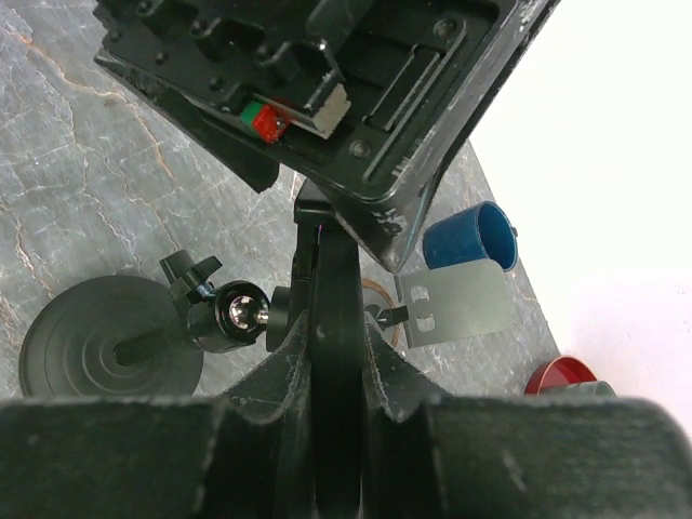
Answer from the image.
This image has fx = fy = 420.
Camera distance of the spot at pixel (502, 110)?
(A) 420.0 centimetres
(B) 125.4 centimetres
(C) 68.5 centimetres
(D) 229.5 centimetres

C

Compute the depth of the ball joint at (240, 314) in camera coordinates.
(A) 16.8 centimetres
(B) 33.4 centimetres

A

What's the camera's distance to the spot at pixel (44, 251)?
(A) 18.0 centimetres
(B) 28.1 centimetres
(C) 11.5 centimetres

B

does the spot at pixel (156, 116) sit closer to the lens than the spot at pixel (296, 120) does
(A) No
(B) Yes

A

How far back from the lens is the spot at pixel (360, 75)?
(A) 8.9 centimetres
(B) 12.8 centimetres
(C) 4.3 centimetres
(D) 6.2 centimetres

A

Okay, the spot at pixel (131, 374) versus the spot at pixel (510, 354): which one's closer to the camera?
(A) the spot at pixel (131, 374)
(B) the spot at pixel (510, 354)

A

